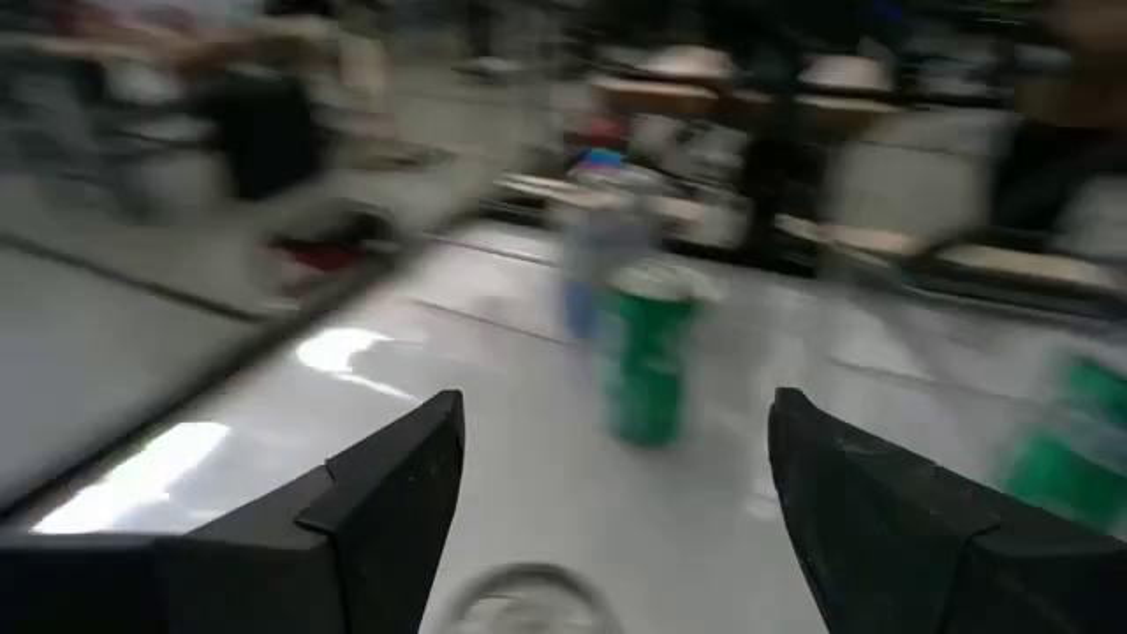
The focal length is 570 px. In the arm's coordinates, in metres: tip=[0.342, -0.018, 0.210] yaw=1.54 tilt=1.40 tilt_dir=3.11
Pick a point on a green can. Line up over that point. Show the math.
Green can: pixel (650, 354)
Spot straight below the gripper: below the picture
Offset right in the picture ≈ 0.042 m
Offset up in the picture ≈ 0.215 m
Picture right, in the arm's axes = (cos(yaw), sin(yaw)) = (cos(1.54), sin(1.54)) = (0.031, 1.000)
Picture up, in the arm's axes = (-sin(yaw), cos(yaw)) = (-1.000, 0.031)
Move = offset right × picture right + offset up × picture up = 0.042 × (0.031, 1.000) + 0.215 × (-1.000, 0.031) = (-0.214, 0.049) m
New position = tip + move = (0.342, -0.018) + (-0.214, 0.049) = (0.128, 0.031) m
Length of the move = √((-0.214)² + 0.049²) = 0.220 m
Lined up already (within 0.02 m)? 0.220 ≥ 0.02, so no
